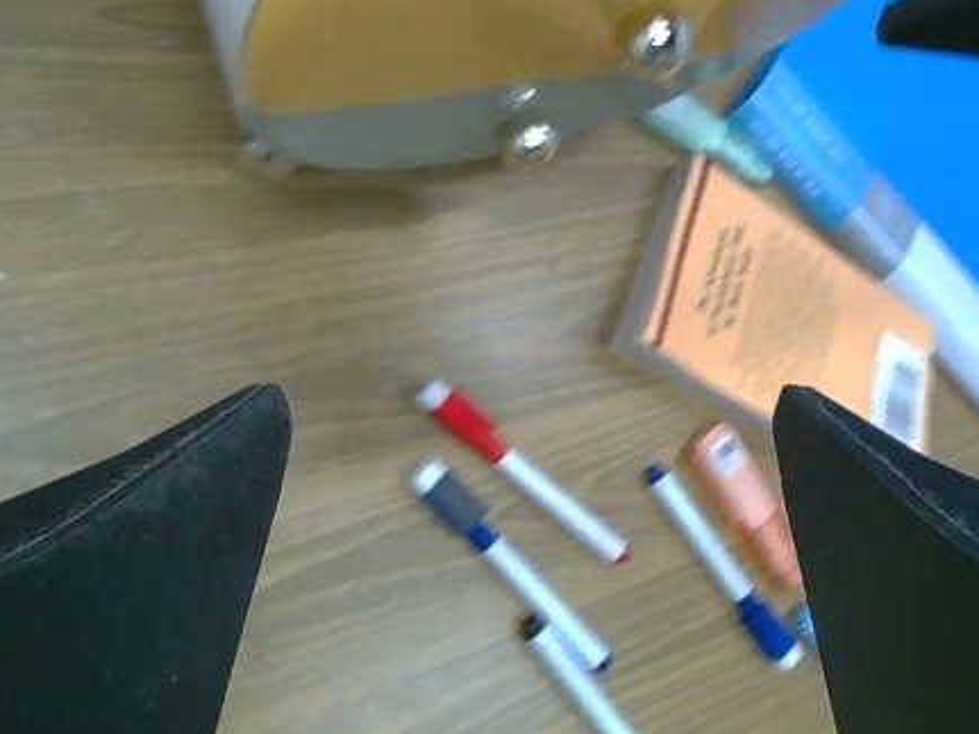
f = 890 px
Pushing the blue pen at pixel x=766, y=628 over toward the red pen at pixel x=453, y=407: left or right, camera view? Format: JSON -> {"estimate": "left"}
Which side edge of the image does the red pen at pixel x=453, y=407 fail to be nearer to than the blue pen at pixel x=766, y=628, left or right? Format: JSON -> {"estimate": "right"}
